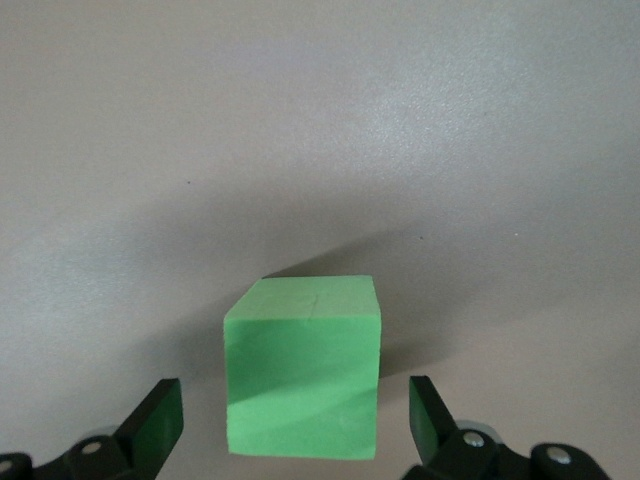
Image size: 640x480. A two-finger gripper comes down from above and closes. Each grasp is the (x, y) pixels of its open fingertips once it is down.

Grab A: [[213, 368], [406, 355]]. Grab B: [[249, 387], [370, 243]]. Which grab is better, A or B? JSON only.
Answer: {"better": "A", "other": "finger_hits_object"}

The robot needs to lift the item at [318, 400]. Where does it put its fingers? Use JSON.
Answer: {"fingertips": [[221, 352], [396, 355]]}

